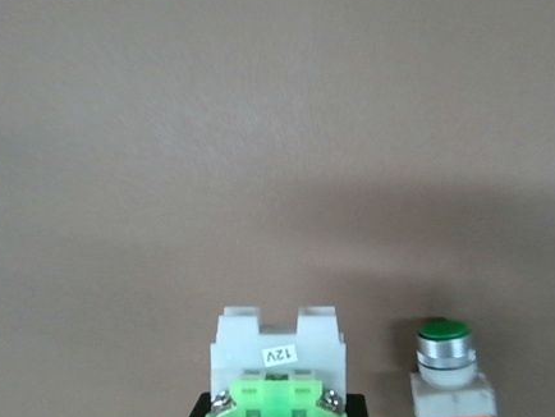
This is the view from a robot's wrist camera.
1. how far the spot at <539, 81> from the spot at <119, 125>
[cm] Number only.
21.5
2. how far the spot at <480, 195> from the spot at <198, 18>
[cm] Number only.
16.9
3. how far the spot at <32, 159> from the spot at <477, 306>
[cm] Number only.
25.3
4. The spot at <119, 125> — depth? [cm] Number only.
27.3
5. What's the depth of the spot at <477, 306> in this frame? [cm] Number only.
25.2
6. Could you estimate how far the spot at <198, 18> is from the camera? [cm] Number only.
26.2
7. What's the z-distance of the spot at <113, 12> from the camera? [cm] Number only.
26.9
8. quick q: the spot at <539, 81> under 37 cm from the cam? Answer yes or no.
yes
